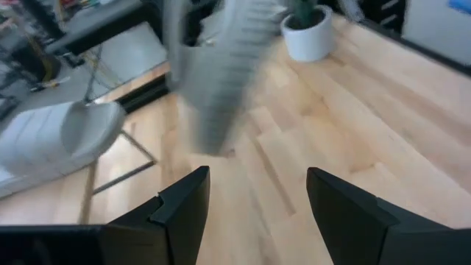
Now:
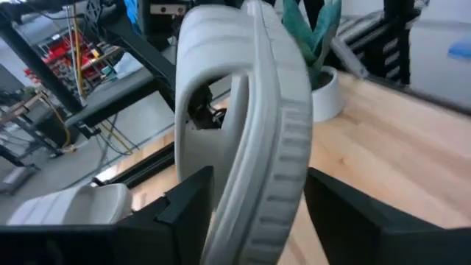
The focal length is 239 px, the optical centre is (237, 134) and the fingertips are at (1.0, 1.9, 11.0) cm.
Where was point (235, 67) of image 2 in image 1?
out of view
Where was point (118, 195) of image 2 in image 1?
[111, 112]
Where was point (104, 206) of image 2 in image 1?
[98, 122]
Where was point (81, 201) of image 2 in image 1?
[75, 118]
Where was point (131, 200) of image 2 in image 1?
[122, 124]
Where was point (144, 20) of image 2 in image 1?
out of view
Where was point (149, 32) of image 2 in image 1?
out of view
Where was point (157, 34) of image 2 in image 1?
out of view
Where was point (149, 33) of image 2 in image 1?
out of view
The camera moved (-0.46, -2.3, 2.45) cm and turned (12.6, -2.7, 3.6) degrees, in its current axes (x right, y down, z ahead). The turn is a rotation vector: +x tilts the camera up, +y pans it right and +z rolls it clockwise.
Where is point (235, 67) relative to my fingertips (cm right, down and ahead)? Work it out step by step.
In image 1: out of view, so can't triangulate
Depth by eye ≈ 9.4 cm
Right of the camera = (x - centre x) × depth / focal length = (235 - 237) × 9.4 / 239 = -0.1 cm
Down from the camera = (y - centre y) × depth / focal length = (67 - 134) × 9.4 / 239 = -2.6 cm
Offset = (right, down, depth) - fingertips = (-0.1, -2.6, 9.4) - (1.0, 1.9, 11.0) = (-1.1, -4.5, -1.6) cm
Would closing now pinch that exact spot? no
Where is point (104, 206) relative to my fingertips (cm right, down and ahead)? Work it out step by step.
In image 1: (98, 122)
Lens distortion: small
Corrected for the turn = (98, 122) rotated by (-12.6, 2.7, -3.6) degrees = (112, 183)
Disparity in y = 183 - 206 = -23 px
Pixels from centre = 183 - 134 = 49 px
Depth = (focal length × move down - pixels from centre × move ahead) / disparity = (239 × (-2.3) - 49 × 2.45) / (-23) = (-549.7 - 120.05) / (-23) = -669.75 / (-23) = 29.1 cm
Right of the camera = (x - centre x) × depth / focal length = (104 - 237) × 29.1 / 239 = -16.2 cm
Down from the camera = (y - centre y) × depth / focal length = (206 - 134) × 29.1 / 239 = 8.8 cm
Offset = (right, down, depth) - fingertips = (-16.2, 8.8, 29.1) - (1.0, 1.9, 11.0) = (-17.2, 6.9, 18.1) cm
Would closing now pinch that exact spot? no
